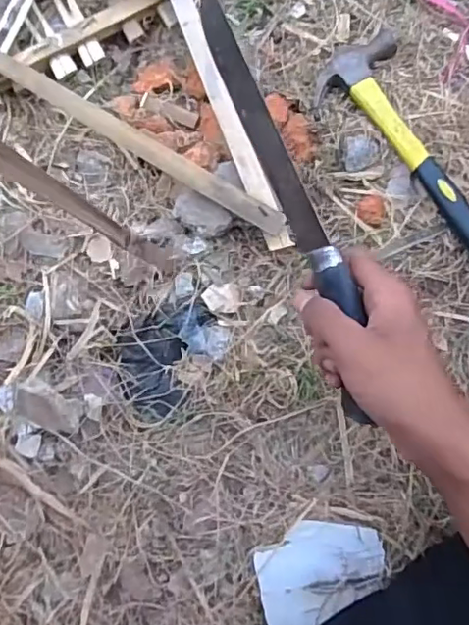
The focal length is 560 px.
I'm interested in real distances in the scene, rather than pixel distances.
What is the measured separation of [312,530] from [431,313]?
19.4 cm

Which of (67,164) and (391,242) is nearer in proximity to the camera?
(391,242)

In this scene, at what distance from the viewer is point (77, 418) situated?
496mm

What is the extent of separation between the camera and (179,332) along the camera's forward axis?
0.478 meters

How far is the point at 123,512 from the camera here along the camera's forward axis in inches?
19.64

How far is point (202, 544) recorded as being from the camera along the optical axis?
484 millimetres

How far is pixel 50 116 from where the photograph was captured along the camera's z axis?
52.7 centimetres

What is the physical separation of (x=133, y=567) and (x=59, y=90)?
1.346 ft

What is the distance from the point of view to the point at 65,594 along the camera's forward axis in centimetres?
49.0

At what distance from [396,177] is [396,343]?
0.684 feet

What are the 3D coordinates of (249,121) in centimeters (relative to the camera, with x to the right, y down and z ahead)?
(1.0, -12.6, 35.9)

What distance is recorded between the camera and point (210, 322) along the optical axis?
48.5cm

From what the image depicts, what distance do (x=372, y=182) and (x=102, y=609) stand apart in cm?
41.9

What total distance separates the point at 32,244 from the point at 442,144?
14.73 inches

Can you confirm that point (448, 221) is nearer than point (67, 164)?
Yes

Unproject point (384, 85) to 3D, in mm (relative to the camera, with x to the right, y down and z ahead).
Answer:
(136, -206, 491)

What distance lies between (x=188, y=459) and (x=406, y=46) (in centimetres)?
41.5

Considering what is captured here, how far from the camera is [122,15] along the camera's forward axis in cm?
50.0

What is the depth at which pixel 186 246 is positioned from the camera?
486mm

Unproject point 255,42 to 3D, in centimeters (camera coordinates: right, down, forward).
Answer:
(2.0, -25.7, 51.1)
